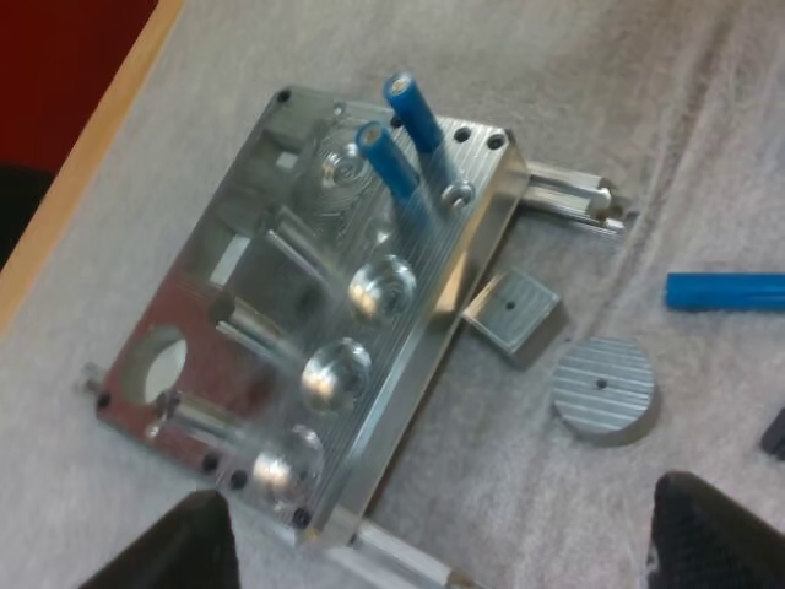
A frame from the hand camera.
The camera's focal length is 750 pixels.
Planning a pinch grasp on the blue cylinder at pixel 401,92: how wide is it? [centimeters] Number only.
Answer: 1.7
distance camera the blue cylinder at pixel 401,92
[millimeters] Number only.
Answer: 393
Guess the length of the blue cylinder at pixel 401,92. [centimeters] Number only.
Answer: 4.9
